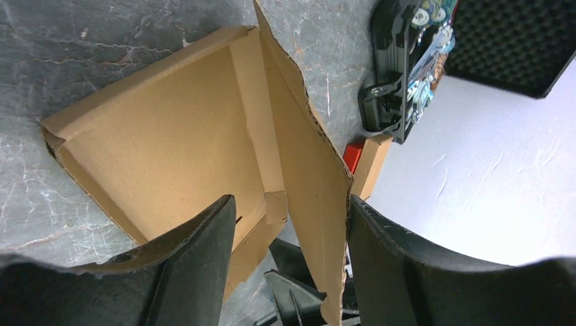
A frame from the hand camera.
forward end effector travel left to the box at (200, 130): 9.5 centimetres
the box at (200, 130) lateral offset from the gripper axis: Left 7.3 centimetres
